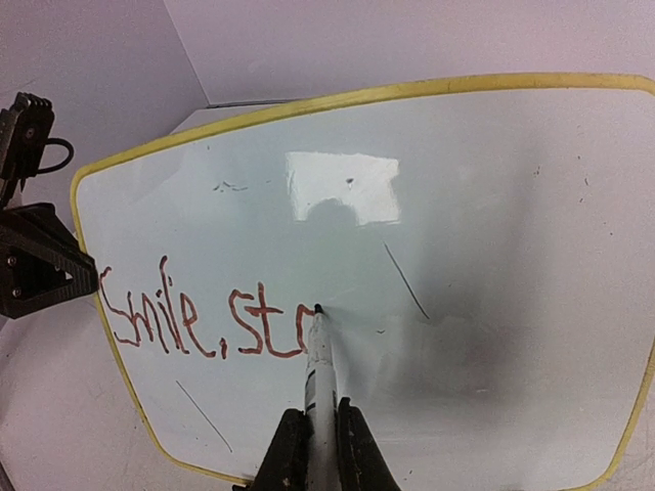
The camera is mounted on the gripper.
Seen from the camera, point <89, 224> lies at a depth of 6.7 inches.
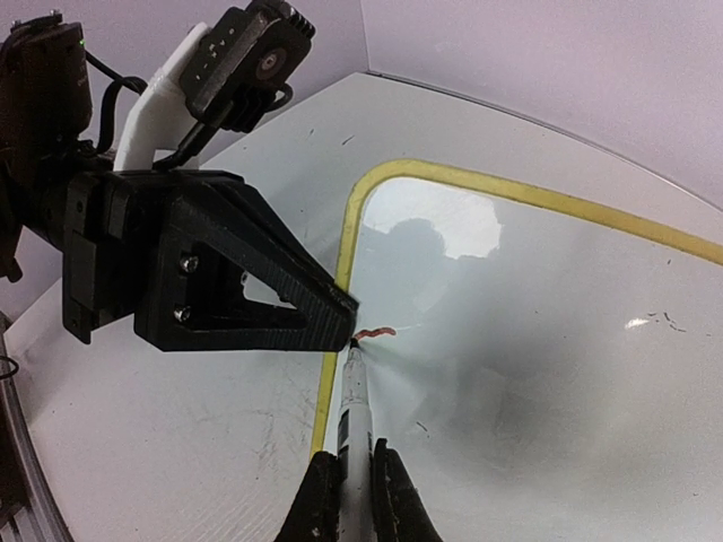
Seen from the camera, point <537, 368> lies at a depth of 4.7 inches.
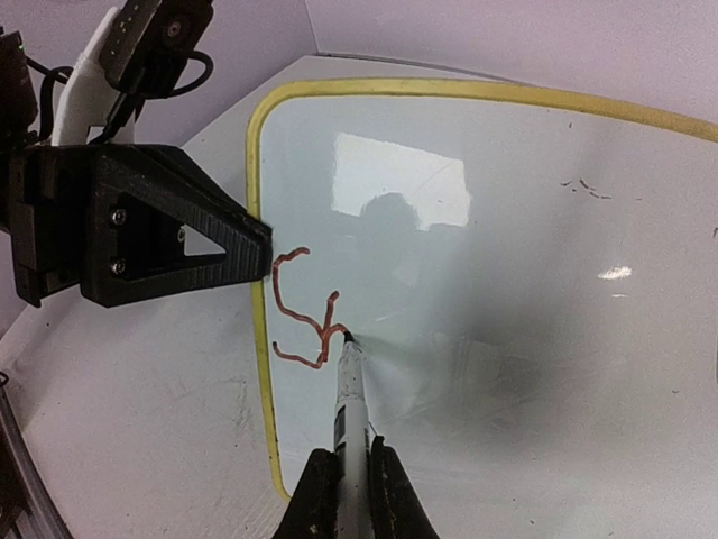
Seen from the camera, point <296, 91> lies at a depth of 4.8 inches.
